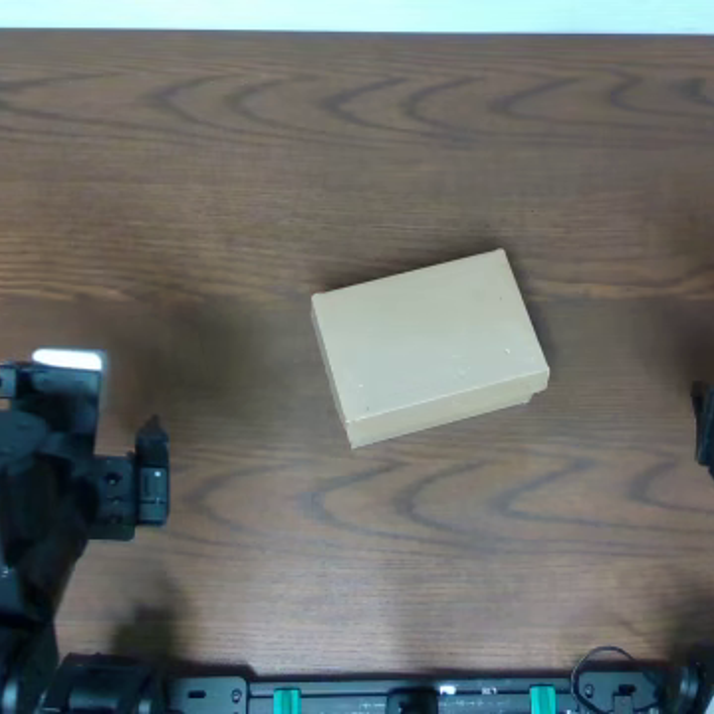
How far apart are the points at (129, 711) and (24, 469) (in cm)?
29.4
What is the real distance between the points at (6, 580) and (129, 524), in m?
0.143
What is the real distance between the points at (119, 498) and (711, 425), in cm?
42.8
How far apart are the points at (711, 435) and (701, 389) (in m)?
0.060
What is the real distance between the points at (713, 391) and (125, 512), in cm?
42.7
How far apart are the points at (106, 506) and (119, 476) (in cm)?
2.6
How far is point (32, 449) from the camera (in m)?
0.459
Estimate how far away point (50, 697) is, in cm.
66.8
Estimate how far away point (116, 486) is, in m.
0.583
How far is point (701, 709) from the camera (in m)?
0.694
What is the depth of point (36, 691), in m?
0.457
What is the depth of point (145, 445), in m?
0.602
